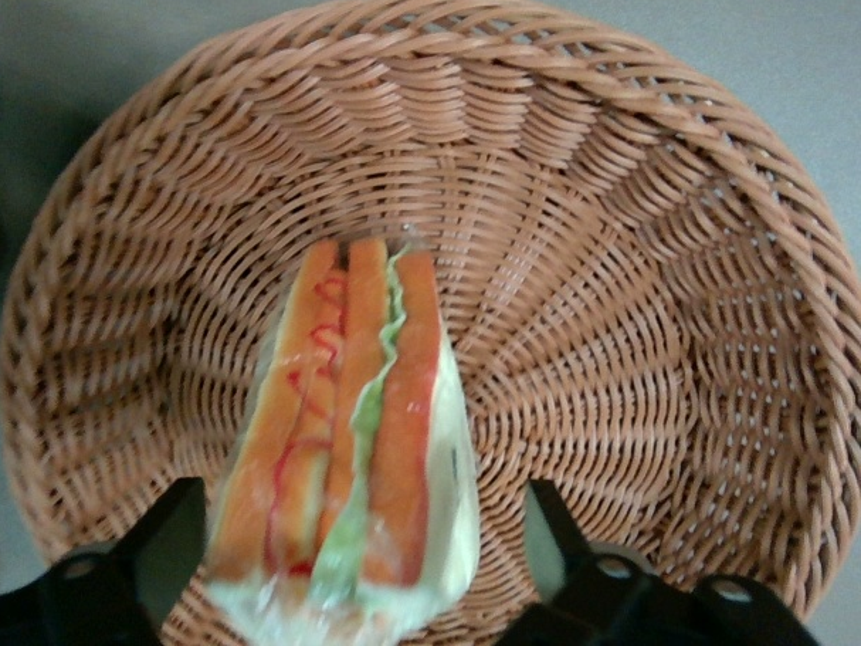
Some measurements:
1. What offset, measured in the gripper's frame, separates the fingertips from the sandwich at (349, 442), in millimetres?
Left 2 mm, then up 28 mm, then back 32 mm
2. Quick one: depth of the basket at (634, 320), in millimetres?
209 mm
3. Relative to the hand, does the basket at (634, 320) fall on the left or right?
Right
